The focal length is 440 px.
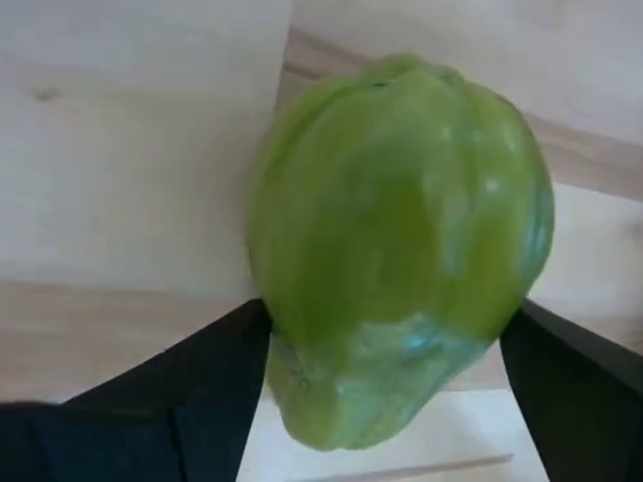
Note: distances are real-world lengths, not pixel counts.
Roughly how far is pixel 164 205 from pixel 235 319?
1.50 inches

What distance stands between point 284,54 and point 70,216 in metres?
0.064

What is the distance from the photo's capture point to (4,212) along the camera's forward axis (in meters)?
0.102

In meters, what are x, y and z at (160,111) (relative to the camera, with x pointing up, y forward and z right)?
(0.030, 0.103, -0.038)

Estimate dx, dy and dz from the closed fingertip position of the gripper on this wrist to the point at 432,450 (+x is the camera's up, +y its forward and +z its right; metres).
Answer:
(-0.067, 0.066, 0.029)

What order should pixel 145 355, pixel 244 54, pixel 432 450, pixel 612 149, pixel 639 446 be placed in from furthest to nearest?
pixel 432 450 > pixel 612 149 > pixel 145 355 > pixel 244 54 > pixel 639 446

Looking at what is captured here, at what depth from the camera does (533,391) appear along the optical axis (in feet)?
0.284

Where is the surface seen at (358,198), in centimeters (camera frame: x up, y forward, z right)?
(0.8, 8.1, 0.7)

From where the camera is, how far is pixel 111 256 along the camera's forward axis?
11.2 cm

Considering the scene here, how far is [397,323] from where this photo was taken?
0.080 metres

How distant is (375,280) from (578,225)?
112 mm

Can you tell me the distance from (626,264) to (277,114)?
152mm

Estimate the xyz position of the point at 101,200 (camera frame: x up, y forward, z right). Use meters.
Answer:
(0.010, 0.106, -0.053)

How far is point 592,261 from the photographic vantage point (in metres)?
0.162

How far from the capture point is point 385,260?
79mm

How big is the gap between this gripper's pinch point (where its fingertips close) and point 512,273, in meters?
0.034

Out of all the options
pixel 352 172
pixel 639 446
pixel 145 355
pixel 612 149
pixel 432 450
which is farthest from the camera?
pixel 432 450

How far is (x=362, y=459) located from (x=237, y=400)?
9.9 cm

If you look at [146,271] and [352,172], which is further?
[146,271]

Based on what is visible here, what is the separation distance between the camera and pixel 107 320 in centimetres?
11.7

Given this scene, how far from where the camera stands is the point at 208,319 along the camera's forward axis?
0.411 ft

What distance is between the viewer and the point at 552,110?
0.133 m

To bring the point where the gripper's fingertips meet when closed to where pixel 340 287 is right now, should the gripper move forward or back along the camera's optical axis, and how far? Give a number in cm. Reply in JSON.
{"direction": "back", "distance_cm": 2.6}

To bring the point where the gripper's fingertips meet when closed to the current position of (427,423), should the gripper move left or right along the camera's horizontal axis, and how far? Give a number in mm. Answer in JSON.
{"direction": "right", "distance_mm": 26}

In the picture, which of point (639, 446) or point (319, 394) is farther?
point (319, 394)

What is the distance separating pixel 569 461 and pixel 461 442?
0.371 feet

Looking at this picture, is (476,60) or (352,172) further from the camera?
(476,60)
